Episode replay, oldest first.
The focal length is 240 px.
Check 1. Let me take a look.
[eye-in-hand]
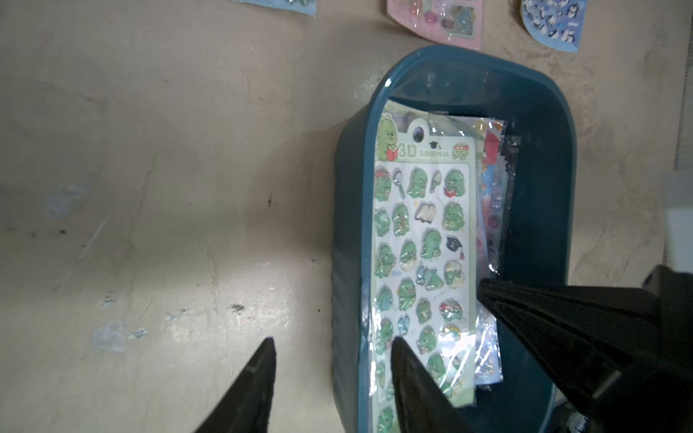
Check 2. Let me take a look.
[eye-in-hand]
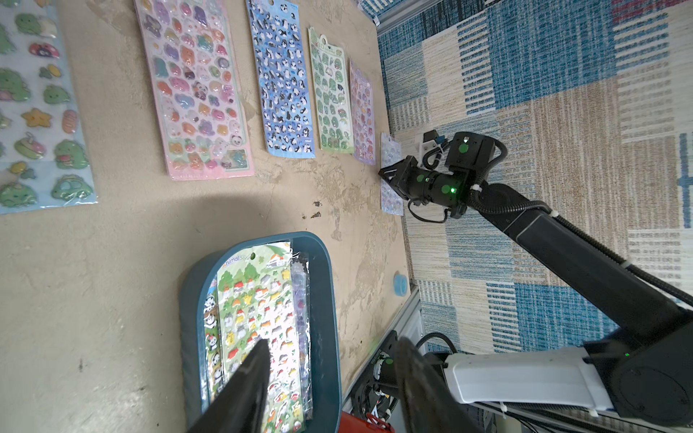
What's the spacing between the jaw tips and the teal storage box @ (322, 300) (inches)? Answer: 8.6
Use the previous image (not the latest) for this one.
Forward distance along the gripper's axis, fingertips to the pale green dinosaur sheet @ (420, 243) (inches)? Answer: 3.1
